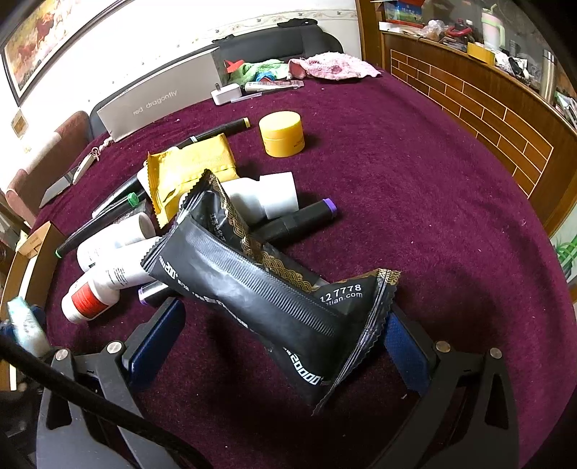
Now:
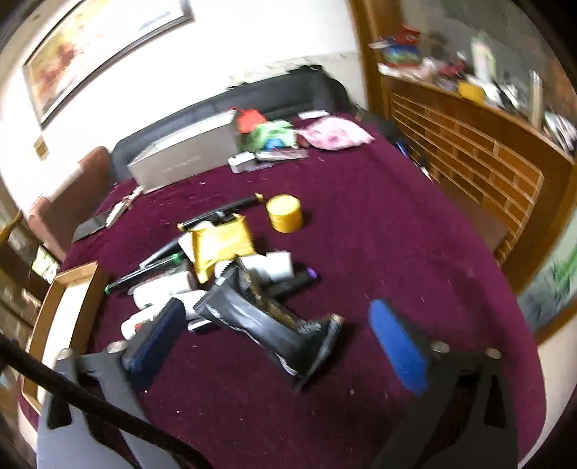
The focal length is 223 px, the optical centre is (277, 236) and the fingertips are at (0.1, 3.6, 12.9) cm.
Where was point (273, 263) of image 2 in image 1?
[268, 190]
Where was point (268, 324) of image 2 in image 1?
[261, 287]
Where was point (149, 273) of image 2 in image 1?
[100, 224]
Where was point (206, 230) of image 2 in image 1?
[170, 153]
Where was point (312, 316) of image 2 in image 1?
[335, 272]
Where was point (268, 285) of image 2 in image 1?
[260, 222]
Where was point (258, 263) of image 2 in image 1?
[245, 189]
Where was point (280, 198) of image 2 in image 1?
[274, 114]
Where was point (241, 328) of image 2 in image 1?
[212, 298]
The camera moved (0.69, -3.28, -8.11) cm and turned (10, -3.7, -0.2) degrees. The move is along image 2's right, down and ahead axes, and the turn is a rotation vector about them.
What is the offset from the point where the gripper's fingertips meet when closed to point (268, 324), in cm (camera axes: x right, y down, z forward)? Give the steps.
Match in image 1: (261, 287)
Lens distortion: small
With the camera's turn undone = (261, 287) rotated by (-10, 3.7, 0.2) degrees = (275, 330)
Disparity in x = 275 − 268 = 7 px, too small to triangulate
Estimated depth ≈ 15.9 cm
Right of the camera ≈ -0.7 cm
Down from the camera ≈ 6.6 cm
Offset = (right, down, depth) − fingertips = (-0.7, 6.6, 15.9) − (0.1, 3.6, 12.9) = (-0.8, 3.0, 3.0) cm
Is that point where the fingertips would close? no
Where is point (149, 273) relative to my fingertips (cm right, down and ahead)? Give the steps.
Match in image 1: (100, 224)
Lens distortion: too large to triangulate
Estimated depth ≈ 26.4 cm
Right of the camera ≈ -17.4 cm
Down from the camera ≈ 5.0 cm
Offset = (right, down, depth) − fingertips = (-17.4, 5.0, 26.4) − (0.1, 3.6, 12.9) = (-17.5, 1.4, 13.5) cm
Is that point where the fingertips would close? no
